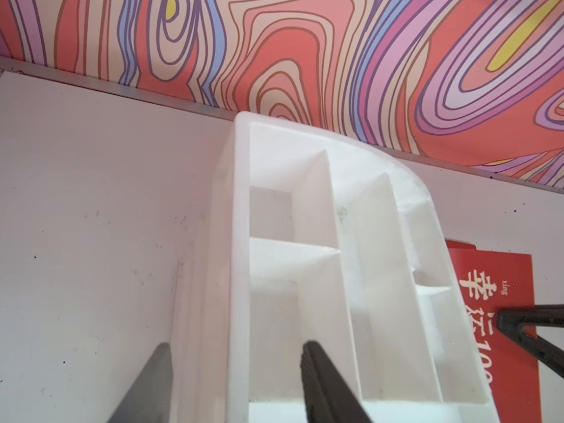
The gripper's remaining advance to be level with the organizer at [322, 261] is 7.9 cm.
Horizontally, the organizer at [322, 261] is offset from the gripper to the right.
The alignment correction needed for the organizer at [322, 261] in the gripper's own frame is 4.6 cm to the right and 3.3 cm down.
